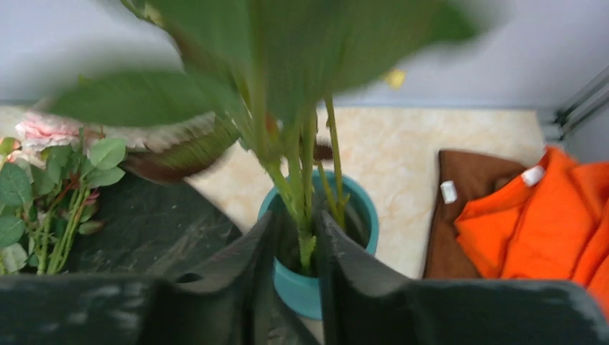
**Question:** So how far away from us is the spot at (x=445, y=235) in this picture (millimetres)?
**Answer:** 376mm.

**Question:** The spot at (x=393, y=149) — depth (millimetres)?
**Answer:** 437mm.

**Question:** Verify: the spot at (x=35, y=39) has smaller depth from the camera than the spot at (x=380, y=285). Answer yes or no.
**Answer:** No.

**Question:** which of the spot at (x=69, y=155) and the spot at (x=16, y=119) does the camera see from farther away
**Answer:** The spot at (x=16, y=119).

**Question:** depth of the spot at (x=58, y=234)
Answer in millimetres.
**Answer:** 376mm.

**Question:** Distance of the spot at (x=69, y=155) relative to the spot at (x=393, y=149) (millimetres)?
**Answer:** 425mm.

